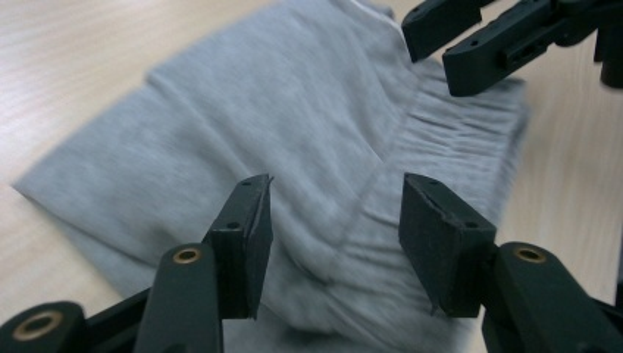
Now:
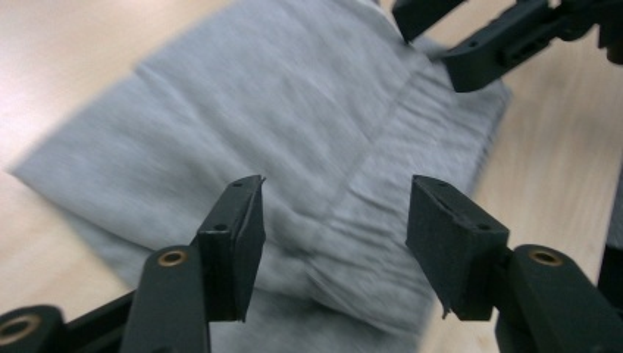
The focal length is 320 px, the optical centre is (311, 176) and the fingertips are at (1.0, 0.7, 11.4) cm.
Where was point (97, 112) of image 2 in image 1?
[107, 118]
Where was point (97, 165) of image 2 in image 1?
[107, 176]
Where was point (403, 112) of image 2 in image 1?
[414, 123]
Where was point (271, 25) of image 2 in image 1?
[283, 37]
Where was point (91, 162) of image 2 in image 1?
[100, 173]
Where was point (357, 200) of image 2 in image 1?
[372, 222]
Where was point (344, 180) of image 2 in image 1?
[358, 202]
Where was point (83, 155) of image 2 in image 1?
[93, 164]
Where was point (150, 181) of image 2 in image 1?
[161, 196]
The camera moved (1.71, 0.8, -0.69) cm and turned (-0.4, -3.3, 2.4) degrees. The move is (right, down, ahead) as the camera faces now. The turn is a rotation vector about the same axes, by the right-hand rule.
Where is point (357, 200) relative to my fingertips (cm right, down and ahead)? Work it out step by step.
Same point in image 1: (372, 222)
Lens distortion: small
With the camera's turn undone = (372, 222) rotated by (0.4, 3.3, -2.4) degrees = (393, 217)
Shift in x = 393 - 357 = 36 px
Pixels from centre = 393 - 311 = 82 px
Depth = (focal length * move right - pixels from centre * move ahead) / shift = (320 * 1.71 - 82 * (-0.69)) / 36 = (547.2 - (-56.58)) / 36 = 603.78 / 36 = 16.8 cm
Right of the camera = (x - centre x) * depth / focal length = (357 - 311) * 16.8 / 320 = 2.4 cm
Down from the camera = (y - centre y) * depth / focal length = (200 - 176) * 16.8 / 320 = 1.3 cm
From the fingertips = (right, down, depth) - fingertips = (2.4, 1.3, 16.8) - (1.0, 0.7, 11.4) = (1.4, 0.6, 5.4) cm
Between the fingers? no
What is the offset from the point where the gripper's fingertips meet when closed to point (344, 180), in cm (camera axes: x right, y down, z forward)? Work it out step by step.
Same point in image 1: (358, 202)
Lens distortion: small
With the camera's turn undone = (358, 202) rotated by (0.4, 3.3, -2.4) degrees = (378, 198)
Shift in x = 378 - 344 = 34 px
Pixels from centre = 378 - 311 = 67 px
Depth = (focal length * move right - pixels from centre * move ahead) / shift = (320 * 1.71 - 67 * (-0.69)) / 34 = (547.2 - (-46.23)) / 34 = 593.43 / 34 = 17.5 cm
Right of the camera = (x - centre x) * depth / focal length = (344 - 311) * 17.5 / 320 = 1.8 cm
Down from the camera = (y - centre y) * depth / focal length = (180 - 176) * 17.5 / 320 = 0.2 cm
From the fingertips = (right, down, depth) - fingertips = (1.8, 0.2, 17.5) - (1.0, 0.7, 11.4) = (0.8, -0.5, 6.1) cm
Between the fingers? no
